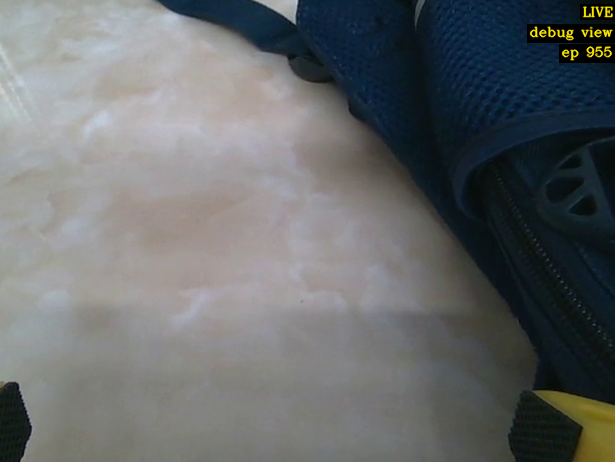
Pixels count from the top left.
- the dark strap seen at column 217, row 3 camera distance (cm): 26.4
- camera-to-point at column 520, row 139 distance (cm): 12.8
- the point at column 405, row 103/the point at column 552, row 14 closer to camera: point at column 552, row 14
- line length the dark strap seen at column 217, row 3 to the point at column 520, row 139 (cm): 19.7
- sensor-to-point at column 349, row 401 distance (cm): 14.8
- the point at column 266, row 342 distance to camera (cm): 15.9
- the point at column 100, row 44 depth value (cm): 25.3
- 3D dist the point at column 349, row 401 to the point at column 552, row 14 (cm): 13.0
